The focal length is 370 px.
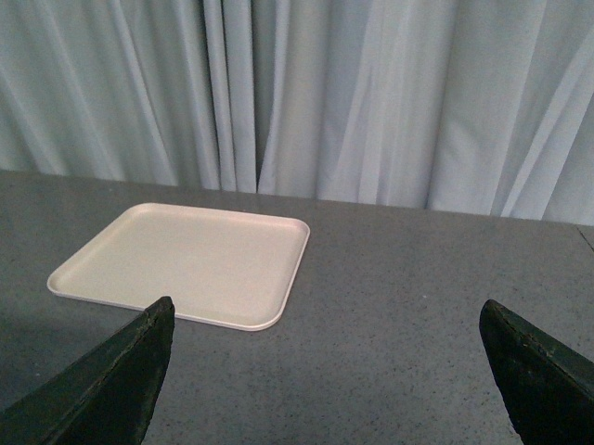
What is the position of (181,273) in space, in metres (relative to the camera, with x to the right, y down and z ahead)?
(-0.154, 0.061, 0.490)

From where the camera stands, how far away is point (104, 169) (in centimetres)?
73.7

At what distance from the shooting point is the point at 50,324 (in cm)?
41.6

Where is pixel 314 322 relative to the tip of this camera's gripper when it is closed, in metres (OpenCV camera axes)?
(0.011, 0.085, 0.316)

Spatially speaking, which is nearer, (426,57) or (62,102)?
(426,57)

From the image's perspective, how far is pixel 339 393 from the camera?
0.342 m

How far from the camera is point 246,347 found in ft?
1.269

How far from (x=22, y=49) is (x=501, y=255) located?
859mm

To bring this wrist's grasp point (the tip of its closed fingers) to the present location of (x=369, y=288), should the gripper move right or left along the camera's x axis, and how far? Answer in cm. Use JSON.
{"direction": "right", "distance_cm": 8.3}

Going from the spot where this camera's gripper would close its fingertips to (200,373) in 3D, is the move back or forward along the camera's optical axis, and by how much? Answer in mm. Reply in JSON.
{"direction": "forward", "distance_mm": 260}

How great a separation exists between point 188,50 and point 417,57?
1.097ft

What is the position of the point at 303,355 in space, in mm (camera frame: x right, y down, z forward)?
(7, 132, 378)

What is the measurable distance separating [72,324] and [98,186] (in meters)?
0.384

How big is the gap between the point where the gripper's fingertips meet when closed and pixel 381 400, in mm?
281

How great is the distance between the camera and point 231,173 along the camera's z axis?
2.204 ft

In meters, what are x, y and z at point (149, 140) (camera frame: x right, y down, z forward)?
(-0.267, -0.157, 0.667)

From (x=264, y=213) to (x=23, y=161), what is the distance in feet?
1.882

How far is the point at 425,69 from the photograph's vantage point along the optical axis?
522mm

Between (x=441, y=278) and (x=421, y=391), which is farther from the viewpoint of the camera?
(x=441, y=278)

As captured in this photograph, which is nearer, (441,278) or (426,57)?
(441,278)

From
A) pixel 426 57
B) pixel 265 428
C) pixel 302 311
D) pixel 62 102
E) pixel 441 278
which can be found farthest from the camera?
pixel 62 102

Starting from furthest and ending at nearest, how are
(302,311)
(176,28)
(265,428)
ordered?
(176,28)
(302,311)
(265,428)

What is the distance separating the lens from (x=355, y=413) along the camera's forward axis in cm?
32.5

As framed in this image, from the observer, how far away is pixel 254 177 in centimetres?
66.8

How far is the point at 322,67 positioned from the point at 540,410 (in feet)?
1.768

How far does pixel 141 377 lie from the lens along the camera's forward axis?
81mm

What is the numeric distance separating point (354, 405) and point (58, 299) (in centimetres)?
37.0
